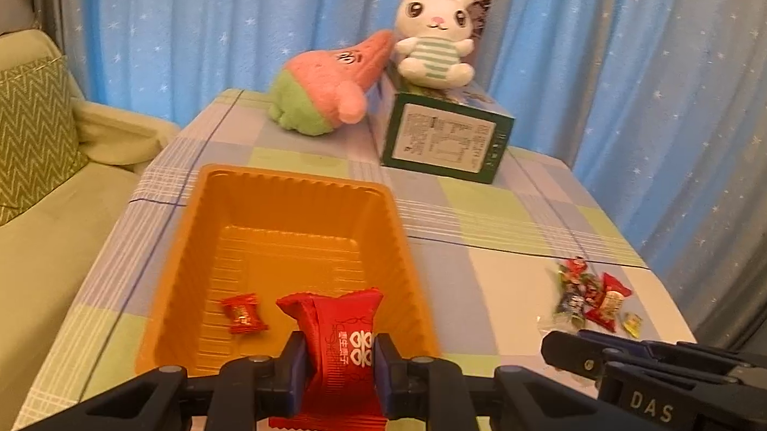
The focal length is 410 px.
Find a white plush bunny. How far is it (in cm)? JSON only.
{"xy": [436, 23], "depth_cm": 55.2}
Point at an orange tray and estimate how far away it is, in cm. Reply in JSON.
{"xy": [270, 234], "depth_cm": 46.3}
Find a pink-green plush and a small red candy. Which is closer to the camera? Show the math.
Pink-green plush: at (318, 92), depth ≈ 62.5 cm
Small red candy: at (240, 307), depth ≈ 34.7 cm
Depths: 34.7 < 62.5
Closer: small red candy
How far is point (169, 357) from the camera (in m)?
0.266
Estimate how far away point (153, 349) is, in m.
0.243
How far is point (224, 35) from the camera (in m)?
0.970
